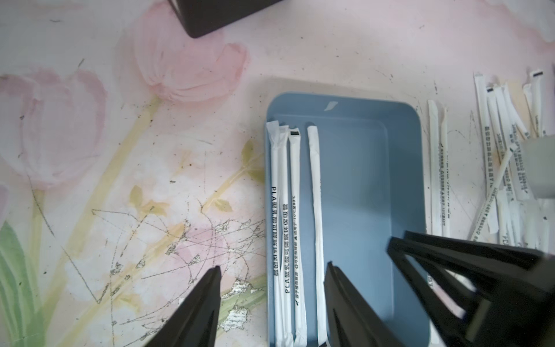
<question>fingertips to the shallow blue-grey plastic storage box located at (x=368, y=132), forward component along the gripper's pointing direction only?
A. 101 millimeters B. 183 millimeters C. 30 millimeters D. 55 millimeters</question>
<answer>B</answer>
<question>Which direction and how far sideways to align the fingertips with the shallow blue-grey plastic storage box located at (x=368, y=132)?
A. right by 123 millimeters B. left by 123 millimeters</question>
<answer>A</answer>
